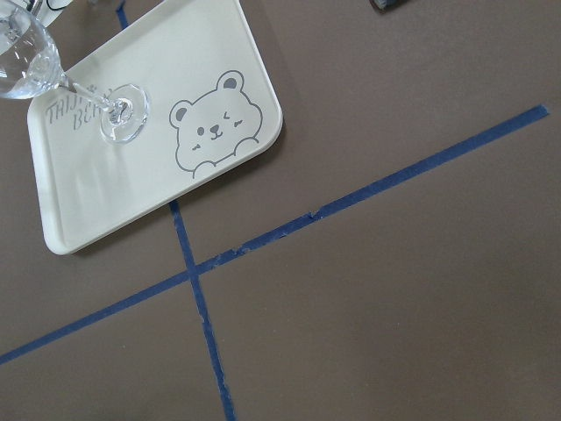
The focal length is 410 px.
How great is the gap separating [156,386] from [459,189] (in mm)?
322

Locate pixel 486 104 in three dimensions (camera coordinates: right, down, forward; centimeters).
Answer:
(15.9, -8.1, 31.4)

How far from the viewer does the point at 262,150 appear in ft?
1.228

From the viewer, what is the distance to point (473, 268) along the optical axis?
11.69 inches

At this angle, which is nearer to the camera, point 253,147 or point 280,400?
point 280,400

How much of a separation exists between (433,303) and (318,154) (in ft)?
0.508

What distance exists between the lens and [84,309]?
435 millimetres

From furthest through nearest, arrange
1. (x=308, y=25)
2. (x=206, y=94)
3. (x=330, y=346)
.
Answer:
(x=206, y=94) → (x=308, y=25) → (x=330, y=346)

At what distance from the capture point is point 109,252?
43.6 cm

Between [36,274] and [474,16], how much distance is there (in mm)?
522

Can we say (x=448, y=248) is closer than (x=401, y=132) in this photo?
Yes

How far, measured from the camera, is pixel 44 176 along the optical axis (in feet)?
1.596

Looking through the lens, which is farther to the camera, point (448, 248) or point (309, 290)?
point (309, 290)

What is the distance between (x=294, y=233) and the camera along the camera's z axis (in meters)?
0.356

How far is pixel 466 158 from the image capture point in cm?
31.3

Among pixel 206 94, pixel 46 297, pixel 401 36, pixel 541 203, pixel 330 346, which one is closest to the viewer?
pixel 541 203

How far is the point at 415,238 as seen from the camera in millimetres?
316

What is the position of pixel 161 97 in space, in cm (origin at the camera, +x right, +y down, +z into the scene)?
(-13.1, -12.2, 44.3)

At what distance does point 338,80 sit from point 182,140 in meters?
0.170

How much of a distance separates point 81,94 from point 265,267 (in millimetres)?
255

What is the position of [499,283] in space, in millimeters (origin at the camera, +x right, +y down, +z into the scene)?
(155, 53, 289)

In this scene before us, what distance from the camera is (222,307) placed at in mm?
371

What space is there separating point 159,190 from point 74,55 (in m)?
0.243
